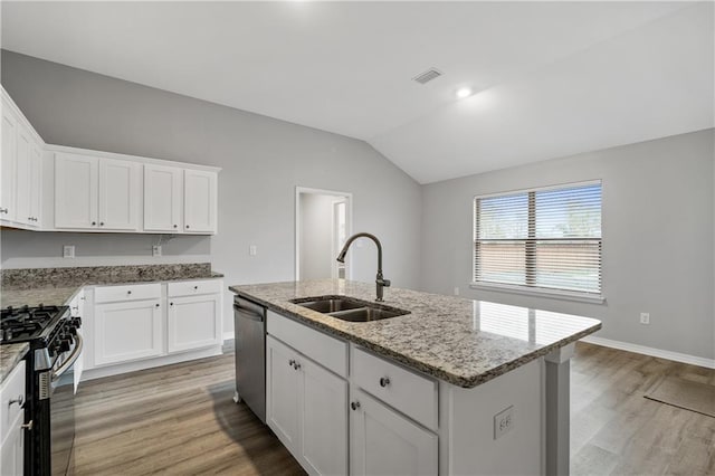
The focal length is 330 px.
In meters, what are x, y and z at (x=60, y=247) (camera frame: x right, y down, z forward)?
(-2.89, 0.09, 3.26)

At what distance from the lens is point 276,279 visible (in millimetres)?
4680

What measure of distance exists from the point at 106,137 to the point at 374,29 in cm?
299

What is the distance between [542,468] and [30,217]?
12.3 ft

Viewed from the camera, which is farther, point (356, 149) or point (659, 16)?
point (356, 149)

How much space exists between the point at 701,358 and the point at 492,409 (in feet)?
12.8

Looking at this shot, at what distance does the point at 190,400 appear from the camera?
2604 millimetres

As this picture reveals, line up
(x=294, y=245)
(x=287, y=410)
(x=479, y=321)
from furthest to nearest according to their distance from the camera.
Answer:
1. (x=294, y=245)
2. (x=287, y=410)
3. (x=479, y=321)

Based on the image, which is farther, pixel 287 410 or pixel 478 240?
pixel 478 240

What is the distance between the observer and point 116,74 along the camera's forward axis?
3.51m

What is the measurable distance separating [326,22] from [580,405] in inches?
141

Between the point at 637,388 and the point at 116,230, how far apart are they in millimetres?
4954

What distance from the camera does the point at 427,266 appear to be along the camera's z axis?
6.42 meters

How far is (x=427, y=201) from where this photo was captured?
6.46 meters

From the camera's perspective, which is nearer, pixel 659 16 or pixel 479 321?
pixel 479 321

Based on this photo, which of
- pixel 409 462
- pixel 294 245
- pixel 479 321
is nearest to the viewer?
pixel 409 462

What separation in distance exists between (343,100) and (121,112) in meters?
2.47

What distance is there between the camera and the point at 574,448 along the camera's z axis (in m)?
2.01

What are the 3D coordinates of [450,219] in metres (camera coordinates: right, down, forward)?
(1.68, -0.33, 6.02)

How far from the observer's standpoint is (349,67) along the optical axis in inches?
133

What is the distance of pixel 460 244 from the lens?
19.2ft

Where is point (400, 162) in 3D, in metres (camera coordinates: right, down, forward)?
(0.78, -1.37, 6.07)

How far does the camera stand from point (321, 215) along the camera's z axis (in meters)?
7.27
